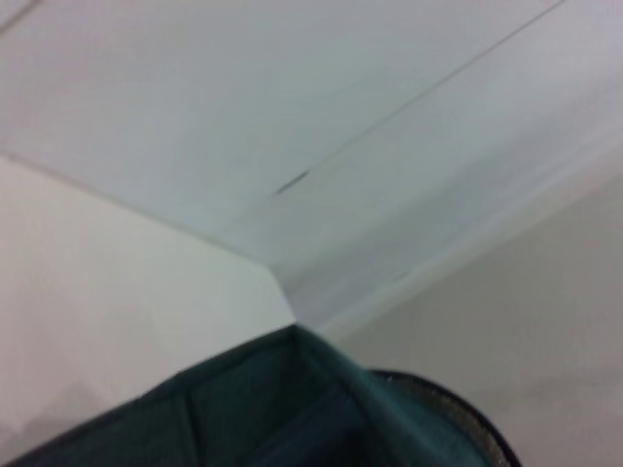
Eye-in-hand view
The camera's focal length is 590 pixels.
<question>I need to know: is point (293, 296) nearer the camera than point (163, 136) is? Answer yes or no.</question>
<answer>No</answer>
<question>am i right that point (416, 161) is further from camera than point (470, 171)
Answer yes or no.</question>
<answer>No</answer>
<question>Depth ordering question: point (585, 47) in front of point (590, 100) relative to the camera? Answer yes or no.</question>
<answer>Yes</answer>
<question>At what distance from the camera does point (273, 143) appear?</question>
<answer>About 58.5 cm</answer>
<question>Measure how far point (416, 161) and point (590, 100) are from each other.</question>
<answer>About 29.4 cm</answer>
